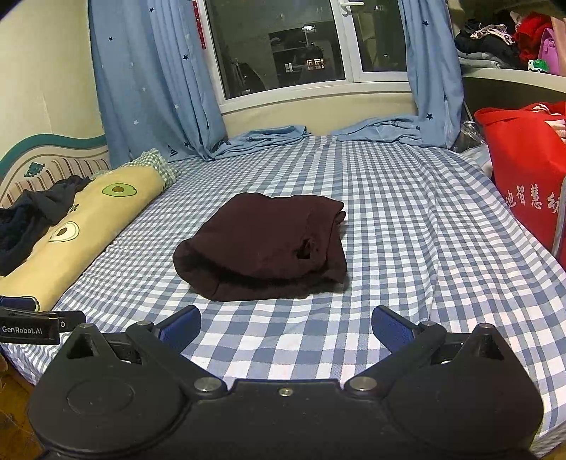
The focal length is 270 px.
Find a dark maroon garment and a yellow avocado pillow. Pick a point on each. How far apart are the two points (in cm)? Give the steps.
Dark maroon garment: at (262, 246), depth ~ 43.4 cm
Yellow avocado pillow: at (109, 203), depth ~ 78.5 cm
Offset across the image ~ 61.2 cm
Depth offset = 78.5 - 43.4 = 35.1 cm
Straight-line distance = sqrt(offset across the image**2 + depth offset**2) = sqrt(61.2**2 + 35.1**2) = 70.6 cm
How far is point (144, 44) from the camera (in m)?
1.066
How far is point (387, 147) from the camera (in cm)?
102.4
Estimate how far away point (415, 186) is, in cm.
68.2
